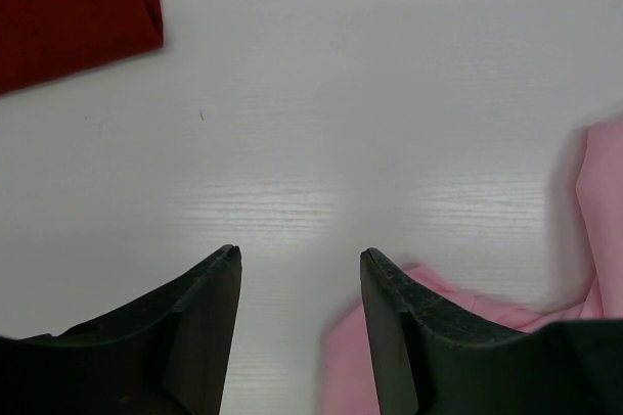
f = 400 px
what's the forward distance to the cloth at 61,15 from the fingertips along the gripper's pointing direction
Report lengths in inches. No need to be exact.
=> 9 inches.
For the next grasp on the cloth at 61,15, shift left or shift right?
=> Left.
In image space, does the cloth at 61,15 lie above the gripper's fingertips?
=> Yes.
